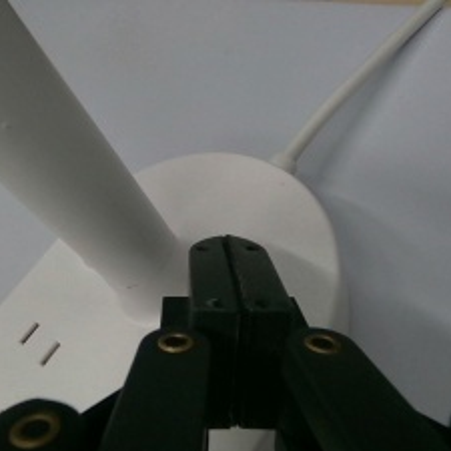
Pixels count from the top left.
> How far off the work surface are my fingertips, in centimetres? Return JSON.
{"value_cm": 3.9}
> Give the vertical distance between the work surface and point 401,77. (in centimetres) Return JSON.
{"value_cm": 0.0}
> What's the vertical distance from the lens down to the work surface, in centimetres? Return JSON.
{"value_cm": 13.1}
